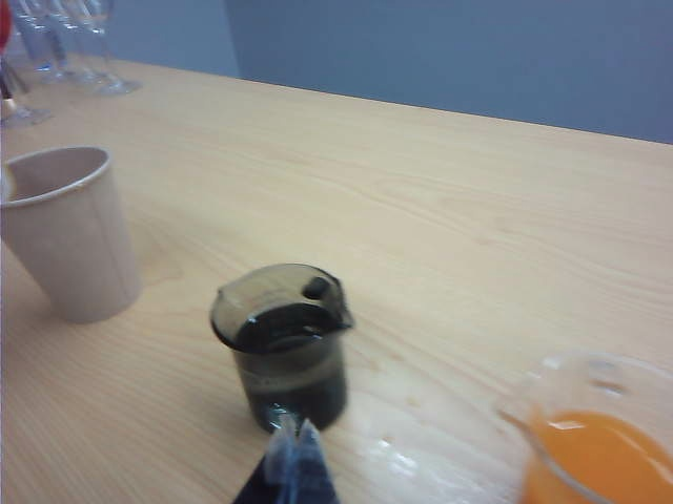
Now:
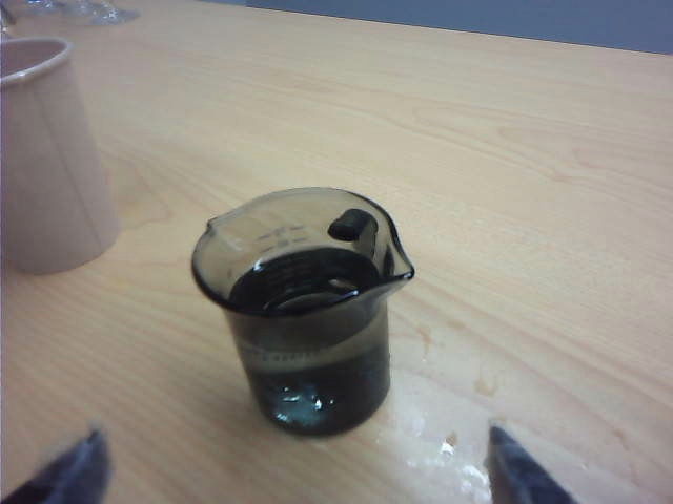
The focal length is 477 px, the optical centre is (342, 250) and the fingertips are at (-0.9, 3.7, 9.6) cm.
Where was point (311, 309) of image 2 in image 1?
[290, 347]
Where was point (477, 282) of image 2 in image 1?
[415, 326]
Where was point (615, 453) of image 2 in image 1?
[498, 444]
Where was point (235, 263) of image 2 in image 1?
[237, 316]
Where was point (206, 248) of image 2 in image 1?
[218, 307]
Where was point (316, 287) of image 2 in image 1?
[293, 332]
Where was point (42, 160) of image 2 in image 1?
[90, 239]
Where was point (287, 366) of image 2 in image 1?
[275, 389]
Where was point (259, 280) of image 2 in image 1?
[254, 328]
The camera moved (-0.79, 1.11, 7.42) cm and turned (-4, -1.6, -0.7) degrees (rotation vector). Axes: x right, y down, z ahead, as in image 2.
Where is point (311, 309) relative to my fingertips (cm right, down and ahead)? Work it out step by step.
Same point in image 1: (290, 347)
Lens distortion: small
With the camera's turn undone = (290, 347) rotated by (4, 1.6, 0.7) degrees = (303, 312)
Shift in x = 303 - 311 = -8 px, too small to triangulate
Depth ~ 11.7 cm
Right of the camera = (x - centre x) * depth / focal length = (311 - 342) * 11.7 / 477 = -0.8 cm
Down from the camera = (y - centre y) * depth / focal length = (309 - 250) * 11.7 / 477 = 1.4 cm
From the fingertips = (right, down, depth) - fingertips = (-0.8, 1.4, 11.7) - (-0.9, 3.7, 9.6) = (0.1, -2.3, 2.1) cm
Would closing now pinch that exact spot? no
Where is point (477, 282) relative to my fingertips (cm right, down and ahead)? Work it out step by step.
Same point in image 1: (415, 326)
Lens distortion: small
With the camera's turn undone = (415, 326) rotated by (4, 1.6, 0.7) degrees = (427, 293)
Shift in x = 427 - 477 = -50 px
Pixels from centre = 427 - 342 = 85 px
Depth = (focal length * move right - pixels from centre * move ahead) / shift = (477 * (-0.79) - 85 * 7.42) / (-50) = (-376.83 - 630.7) / (-50) = -1007.53 / (-50) = 20.2 cm
Right of the camera = (x - centre x) * depth / focal length = (477 - 342) * 20.2 / 477 = 5.7 cm
Down from the camera = (y - centre y) * depth / focal length = (282 - 250) * 20.2 / 477 = 1.4 cm
From the fingertips = (right, down, depth) - fingertips = (5.7, 1.4, 20.2) - (-0.9, 3.7, 9.6) = (6.6, -2.3, 10.6) cm
Would closing now pinch that exact spot? no
